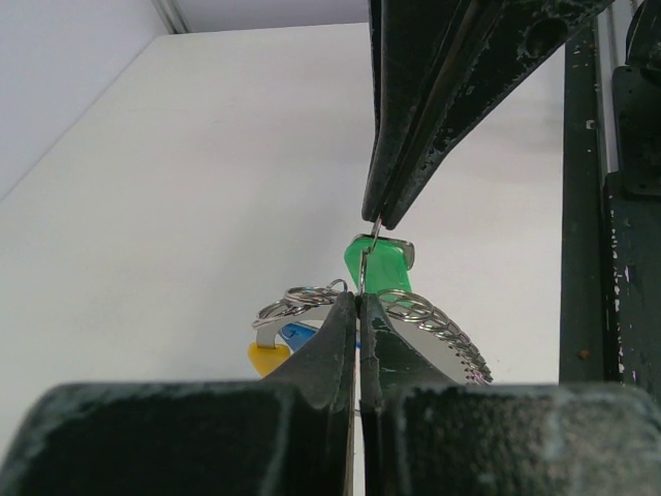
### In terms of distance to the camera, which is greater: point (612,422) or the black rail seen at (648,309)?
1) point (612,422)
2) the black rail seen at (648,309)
2)

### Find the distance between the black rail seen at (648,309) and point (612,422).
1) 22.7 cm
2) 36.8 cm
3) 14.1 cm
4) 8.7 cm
2)

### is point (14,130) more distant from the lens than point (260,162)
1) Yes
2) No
1)

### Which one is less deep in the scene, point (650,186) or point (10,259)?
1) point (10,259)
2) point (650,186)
2)

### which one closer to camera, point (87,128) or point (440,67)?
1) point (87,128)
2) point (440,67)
2)

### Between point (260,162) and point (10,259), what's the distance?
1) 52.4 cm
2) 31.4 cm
2)

